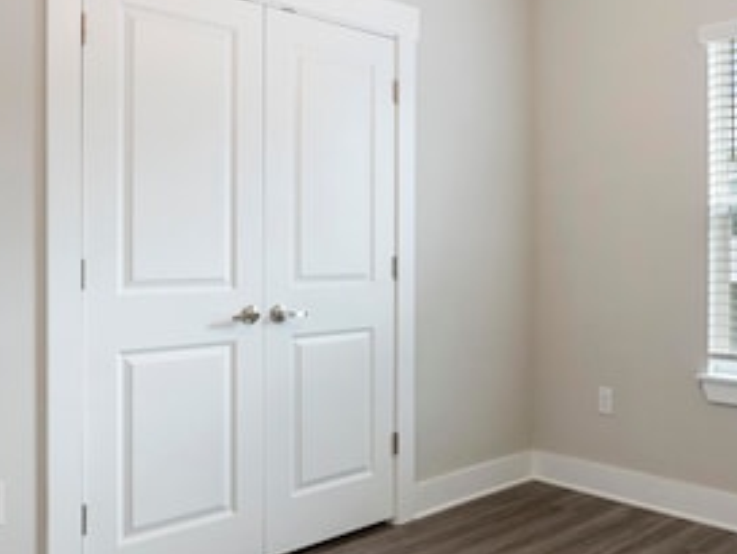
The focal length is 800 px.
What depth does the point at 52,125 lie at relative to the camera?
256 cm

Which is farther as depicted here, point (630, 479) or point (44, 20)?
point (630, 479)

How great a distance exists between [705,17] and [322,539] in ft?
8.77

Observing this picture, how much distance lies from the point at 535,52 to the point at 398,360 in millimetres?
1734

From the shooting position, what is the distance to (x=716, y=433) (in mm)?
3227

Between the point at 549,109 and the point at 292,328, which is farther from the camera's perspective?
the point at 549,109

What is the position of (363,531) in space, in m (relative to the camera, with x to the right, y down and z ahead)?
(0.00, 1.05, 3.43)

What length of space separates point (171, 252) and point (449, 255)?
4.38ft

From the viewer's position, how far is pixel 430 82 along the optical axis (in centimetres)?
356

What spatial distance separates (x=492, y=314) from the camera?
3868mm

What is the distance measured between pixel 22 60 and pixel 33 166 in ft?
1.01

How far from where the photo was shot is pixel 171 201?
2.81 meters

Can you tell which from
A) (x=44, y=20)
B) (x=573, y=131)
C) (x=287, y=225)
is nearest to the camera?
(x=44, y=20)

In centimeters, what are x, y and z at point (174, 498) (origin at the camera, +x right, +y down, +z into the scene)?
(-62, 74, 289)

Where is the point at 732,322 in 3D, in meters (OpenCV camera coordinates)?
(1.56, 0.20, 3.21)

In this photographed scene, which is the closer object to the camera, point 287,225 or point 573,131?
point 287,225

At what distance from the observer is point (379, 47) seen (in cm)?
336

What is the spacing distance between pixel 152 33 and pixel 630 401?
249 cm

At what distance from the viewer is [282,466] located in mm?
3149

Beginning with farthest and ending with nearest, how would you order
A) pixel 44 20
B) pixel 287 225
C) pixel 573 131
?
pixel 573 131 → pixel 287 225 → pixel 44 20

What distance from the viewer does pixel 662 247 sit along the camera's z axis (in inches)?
134

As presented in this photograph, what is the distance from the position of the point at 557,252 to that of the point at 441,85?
1016 millimetres

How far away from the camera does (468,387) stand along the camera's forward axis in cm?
378
